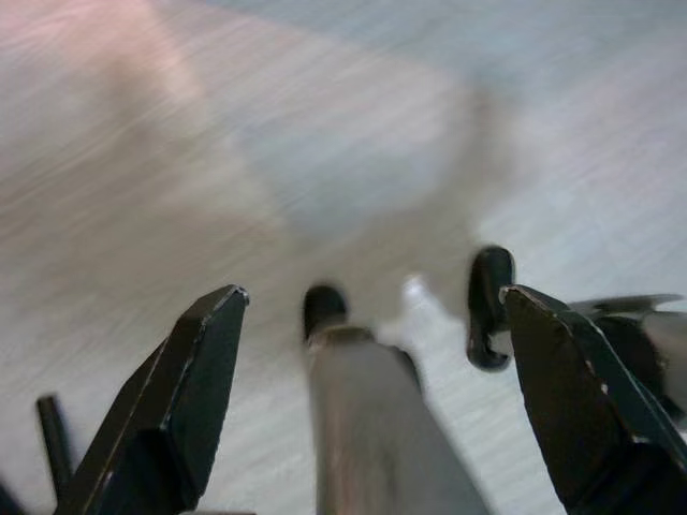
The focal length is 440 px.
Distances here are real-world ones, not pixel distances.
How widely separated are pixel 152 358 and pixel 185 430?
14 mm

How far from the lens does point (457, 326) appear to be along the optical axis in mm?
637

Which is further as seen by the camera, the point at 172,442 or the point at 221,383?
the point at 221,383

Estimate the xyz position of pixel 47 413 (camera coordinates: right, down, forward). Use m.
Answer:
(-0.416, 0.220, 0.594)

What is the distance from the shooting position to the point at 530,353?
96 mm

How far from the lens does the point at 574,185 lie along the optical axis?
642 millimetres

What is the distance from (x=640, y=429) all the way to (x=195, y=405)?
2.83 inches

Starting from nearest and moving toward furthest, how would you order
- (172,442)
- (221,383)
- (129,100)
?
(172,442)
(221,383)
(129,100)

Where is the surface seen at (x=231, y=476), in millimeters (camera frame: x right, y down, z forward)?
(-167, 314, 609)

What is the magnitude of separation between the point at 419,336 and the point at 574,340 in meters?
0.571

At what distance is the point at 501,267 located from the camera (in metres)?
0.606

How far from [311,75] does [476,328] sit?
42.1 cm

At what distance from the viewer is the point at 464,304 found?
2.095 ft

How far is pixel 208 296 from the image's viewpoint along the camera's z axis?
3.92 inches

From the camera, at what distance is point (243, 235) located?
615mm

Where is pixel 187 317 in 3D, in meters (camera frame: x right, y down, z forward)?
(-0.032, 0.013, 0.087)

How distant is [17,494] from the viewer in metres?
0.598

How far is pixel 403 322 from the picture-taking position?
633 mm

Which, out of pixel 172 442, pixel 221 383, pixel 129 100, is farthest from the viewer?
pixel 129 100

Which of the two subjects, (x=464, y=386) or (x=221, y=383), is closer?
(x=221, y=383)

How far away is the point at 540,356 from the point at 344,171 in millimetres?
542

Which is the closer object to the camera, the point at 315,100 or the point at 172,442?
the point at 172,442

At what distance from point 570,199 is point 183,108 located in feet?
1.871
